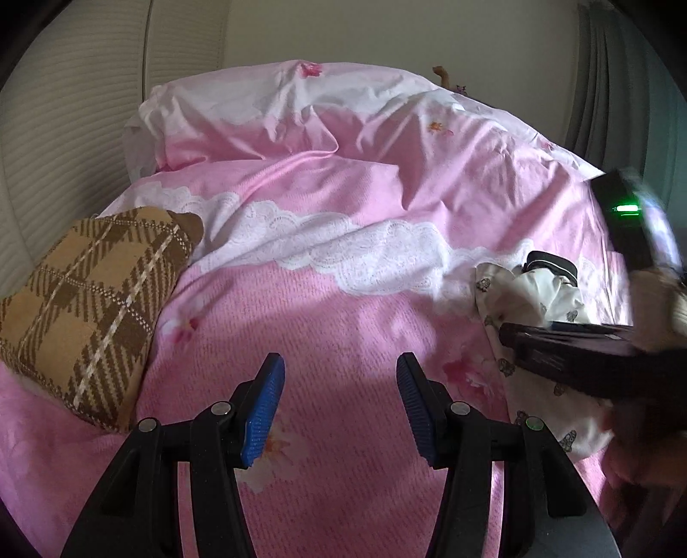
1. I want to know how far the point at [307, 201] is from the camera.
That's 32.1 centimeters.
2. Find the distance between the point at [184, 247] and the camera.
Estimated at 23.3 centimeters.
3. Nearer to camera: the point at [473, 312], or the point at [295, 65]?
The nearer one is the point at [473, 312].
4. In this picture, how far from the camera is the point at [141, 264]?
Somewhere near 18.4 centimeters.
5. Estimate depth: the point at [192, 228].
24.8 centimeters.
